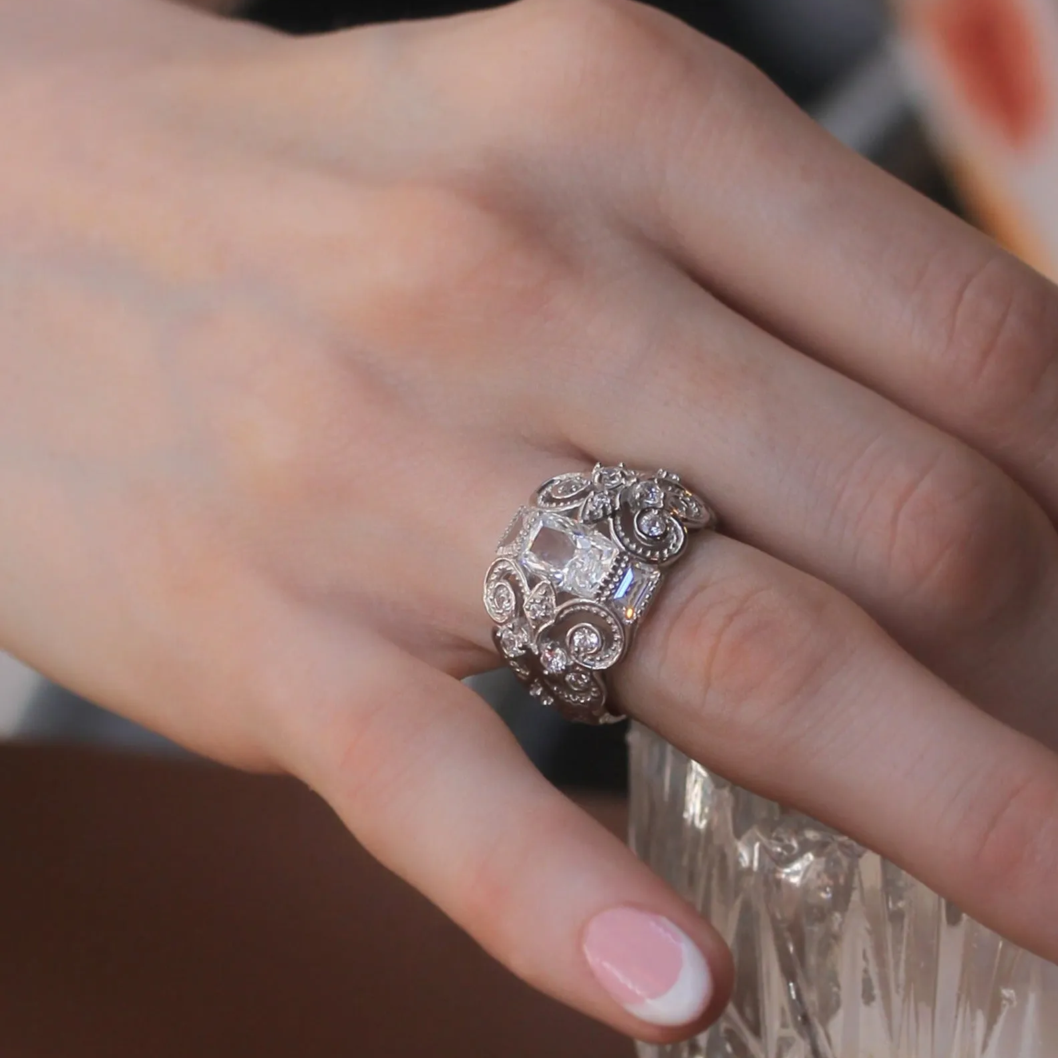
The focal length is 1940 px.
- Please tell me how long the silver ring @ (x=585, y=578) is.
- 2.0 centimeters
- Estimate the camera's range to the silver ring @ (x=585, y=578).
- 15.7 centimeters
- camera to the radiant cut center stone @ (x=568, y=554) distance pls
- 15.6 centimeters
